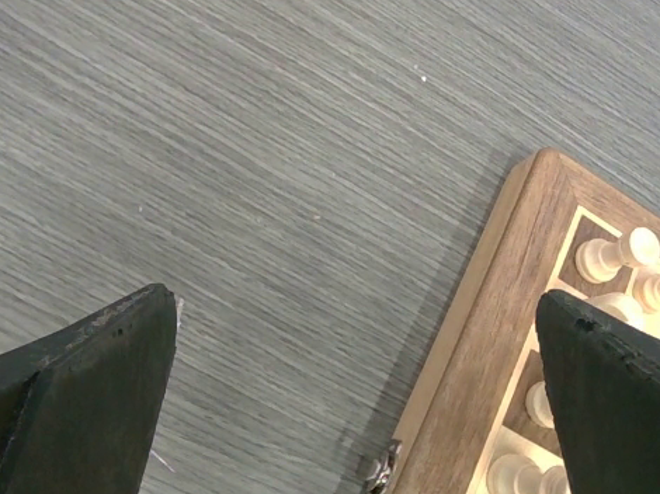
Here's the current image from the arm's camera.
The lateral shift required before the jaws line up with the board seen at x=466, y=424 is 1.5 in to the right.
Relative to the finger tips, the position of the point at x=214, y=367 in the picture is lower.
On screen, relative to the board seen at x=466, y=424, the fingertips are higher.
